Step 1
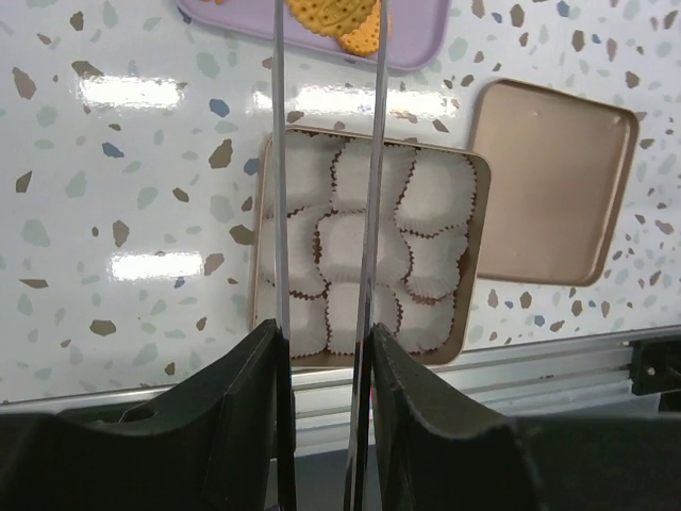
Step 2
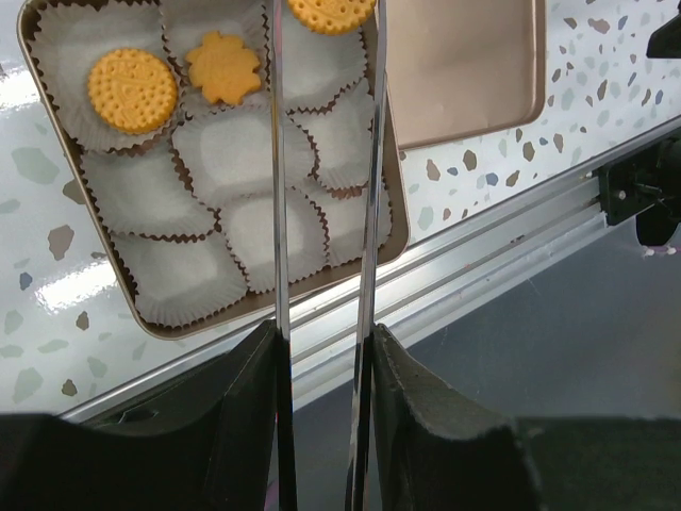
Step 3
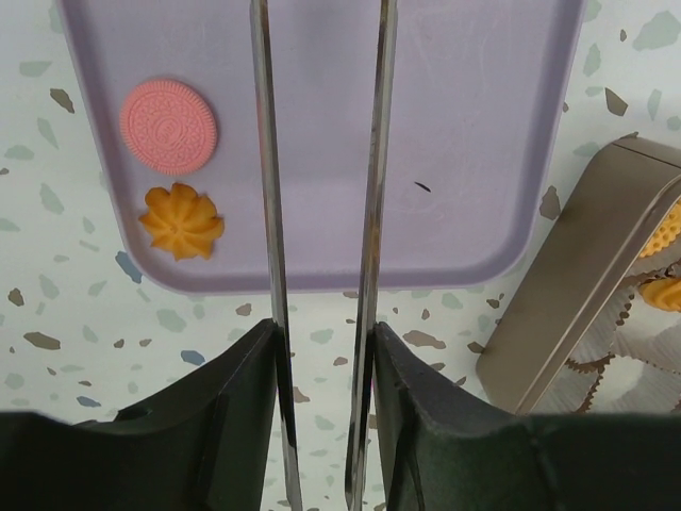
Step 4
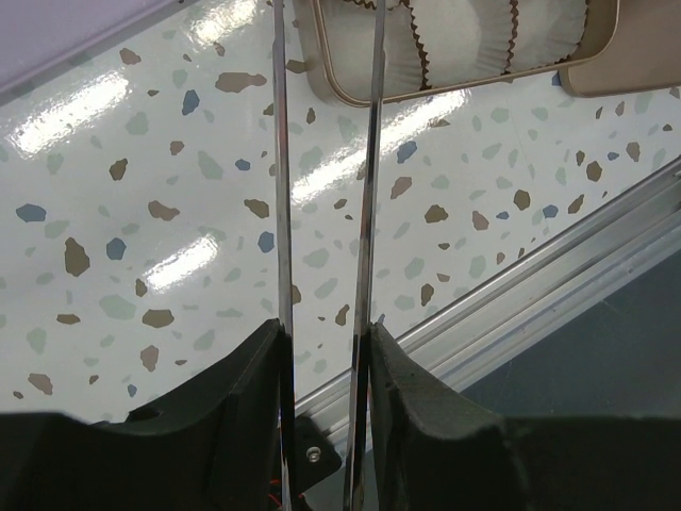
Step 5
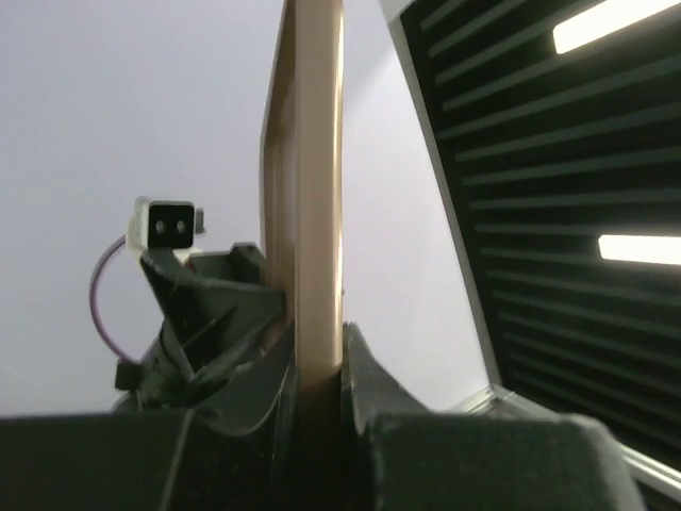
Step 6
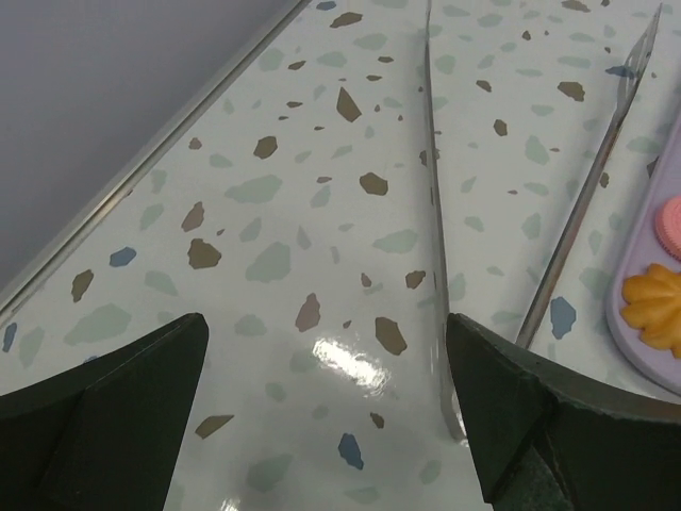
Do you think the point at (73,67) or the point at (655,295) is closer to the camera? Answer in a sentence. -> That's the point at (655,295).
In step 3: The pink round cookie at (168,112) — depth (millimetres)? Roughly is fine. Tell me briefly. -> 192 mm from the camera.
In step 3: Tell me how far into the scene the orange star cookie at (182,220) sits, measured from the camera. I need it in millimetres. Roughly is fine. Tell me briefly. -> Depth: 213 mm.
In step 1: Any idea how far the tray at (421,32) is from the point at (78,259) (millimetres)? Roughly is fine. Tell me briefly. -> About 334 mm.
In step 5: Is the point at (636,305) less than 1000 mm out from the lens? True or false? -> False.
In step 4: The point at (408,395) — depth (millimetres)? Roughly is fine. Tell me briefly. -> About 81 mm.
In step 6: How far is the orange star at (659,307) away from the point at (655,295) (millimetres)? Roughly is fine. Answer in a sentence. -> That's roughly 6 mm.
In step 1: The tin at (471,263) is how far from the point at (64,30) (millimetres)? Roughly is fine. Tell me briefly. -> About 354 mm, straight-line.
